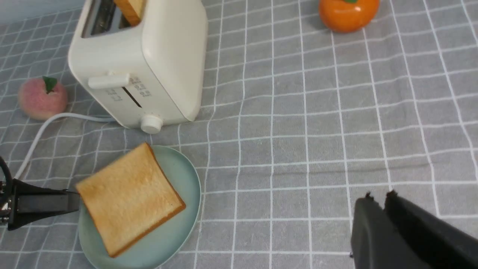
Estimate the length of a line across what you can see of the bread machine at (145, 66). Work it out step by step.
True size ≈ 19.2 cm
Edge pixels: (69, 66), (203, 66)
Size in the image = 203 - 69 = 134 px
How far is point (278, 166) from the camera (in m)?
0.46
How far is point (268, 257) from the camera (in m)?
0.41
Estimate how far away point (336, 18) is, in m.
0.50
